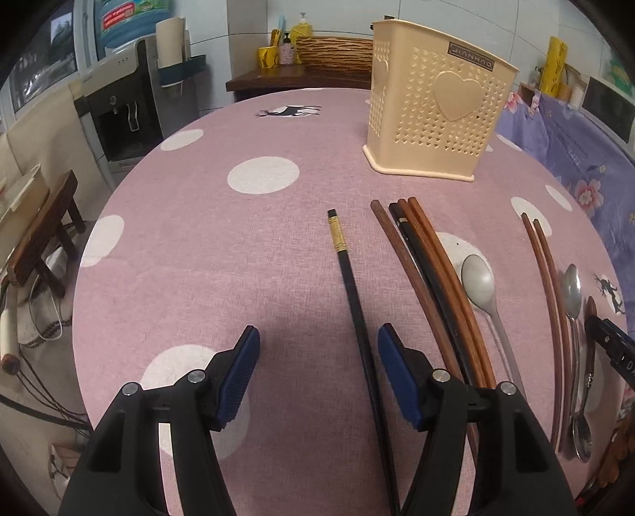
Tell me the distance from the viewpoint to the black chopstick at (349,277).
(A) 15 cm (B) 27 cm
A
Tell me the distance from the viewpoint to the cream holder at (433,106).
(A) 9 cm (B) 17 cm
B
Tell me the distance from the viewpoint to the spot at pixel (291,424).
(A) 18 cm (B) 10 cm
B
